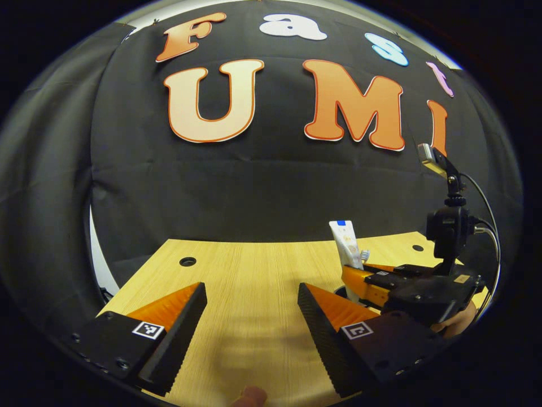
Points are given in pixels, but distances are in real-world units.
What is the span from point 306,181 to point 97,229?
0.810m

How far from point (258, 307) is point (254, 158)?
44.5cm

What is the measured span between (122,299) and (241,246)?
442 mm

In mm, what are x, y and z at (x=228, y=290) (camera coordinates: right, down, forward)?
(-101, 247, 392)

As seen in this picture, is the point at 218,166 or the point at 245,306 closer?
the point at 245,306

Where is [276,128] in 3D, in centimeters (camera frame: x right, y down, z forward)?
(2.0, -24.5, 47.8)

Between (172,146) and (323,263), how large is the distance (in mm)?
623

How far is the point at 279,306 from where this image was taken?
1.148ft

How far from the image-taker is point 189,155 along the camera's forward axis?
0.491 meters

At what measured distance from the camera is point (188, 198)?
1.771ft

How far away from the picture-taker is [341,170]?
20.96 inches

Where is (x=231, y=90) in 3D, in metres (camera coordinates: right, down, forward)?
(-0.106, -0.378, 0.425)

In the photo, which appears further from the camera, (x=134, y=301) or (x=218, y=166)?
(x=218, y=166)

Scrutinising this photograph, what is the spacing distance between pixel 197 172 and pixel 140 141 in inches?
9.75

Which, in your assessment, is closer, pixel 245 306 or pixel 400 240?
pixel 245 306

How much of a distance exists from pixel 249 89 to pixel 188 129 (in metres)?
0.229

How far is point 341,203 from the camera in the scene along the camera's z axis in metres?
0.572

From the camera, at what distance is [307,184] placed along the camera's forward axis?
21.39 inches

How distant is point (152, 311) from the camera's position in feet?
0.252

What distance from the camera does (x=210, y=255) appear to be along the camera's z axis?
1.764 feet

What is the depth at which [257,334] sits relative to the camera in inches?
10.51
